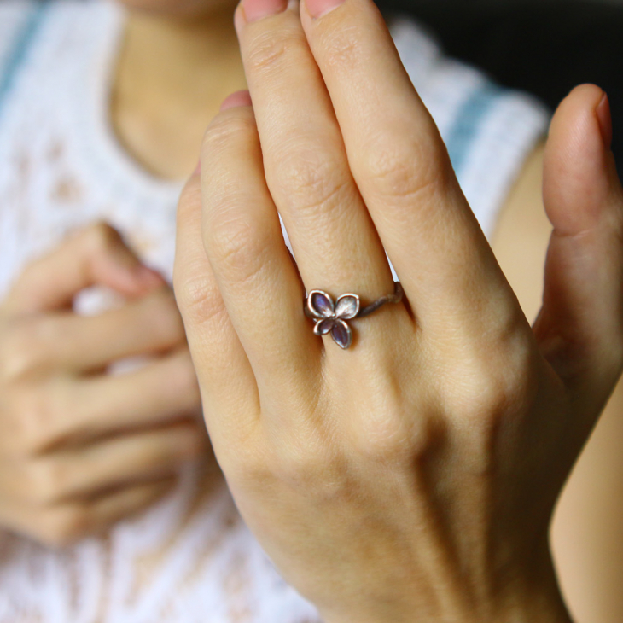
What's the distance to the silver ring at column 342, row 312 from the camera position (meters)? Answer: 0.184
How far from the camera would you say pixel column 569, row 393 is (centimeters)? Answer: 21.2
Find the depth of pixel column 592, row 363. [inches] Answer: 8.5
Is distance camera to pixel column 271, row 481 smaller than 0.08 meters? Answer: No
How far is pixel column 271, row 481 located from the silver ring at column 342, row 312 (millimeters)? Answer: 47
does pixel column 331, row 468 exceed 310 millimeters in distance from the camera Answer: No
